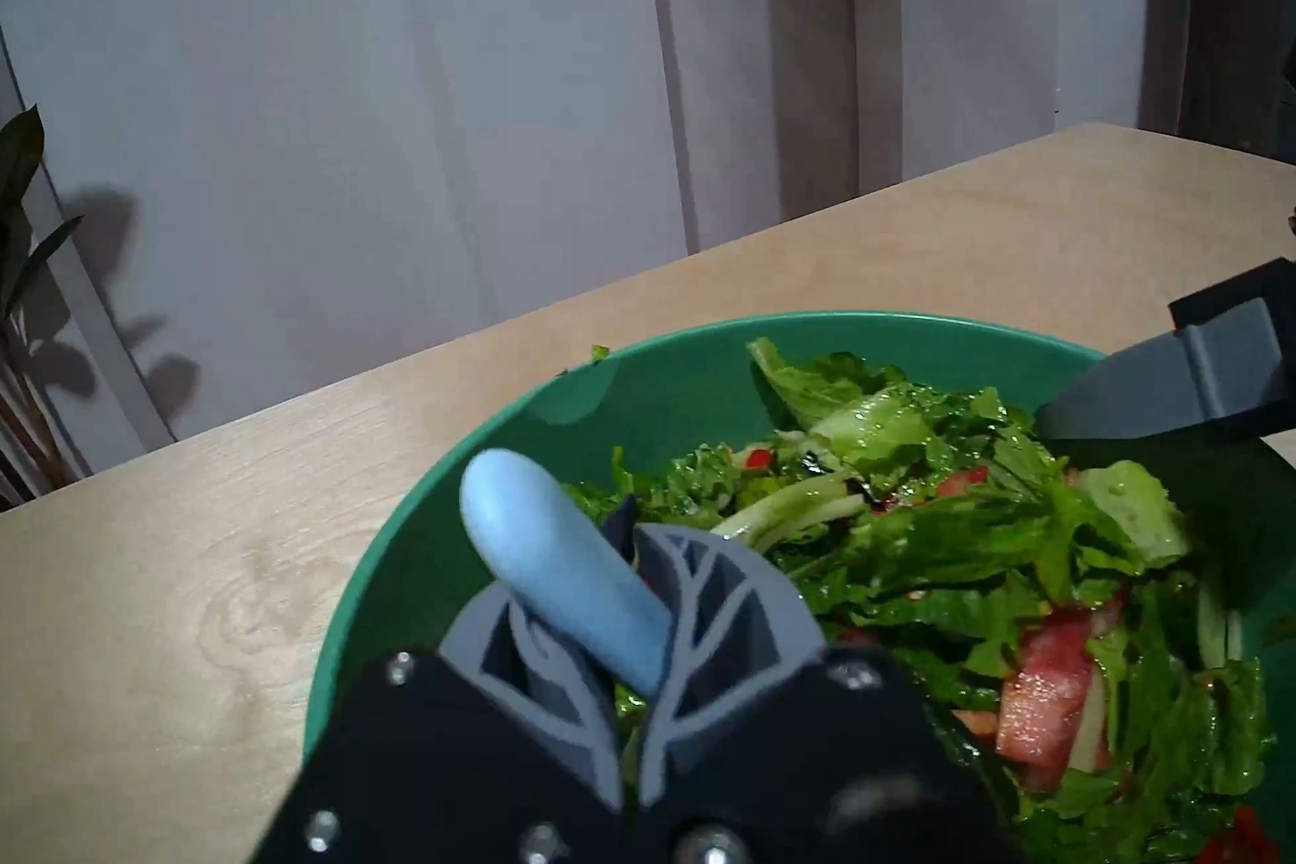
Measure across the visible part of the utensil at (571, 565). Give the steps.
Real size ≈ 1.6 cm
Opposite edges: (525, 607), (605, 536)
Size in the image = sqrt((605 - 525)^2 + (607 - 536)^2) = 107 px
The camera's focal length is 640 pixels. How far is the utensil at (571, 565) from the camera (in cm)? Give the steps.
Depth = focal length * real size / size in the image = 640 * 1.6 / 107 = 9.6 cm
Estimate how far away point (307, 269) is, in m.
1.40
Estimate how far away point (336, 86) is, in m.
1.29
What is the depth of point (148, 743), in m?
0.20
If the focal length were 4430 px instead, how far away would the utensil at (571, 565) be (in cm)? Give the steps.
Depth = focal length * real size / size in the image = 4430 * 1.6 / 107 = 66.2 cm
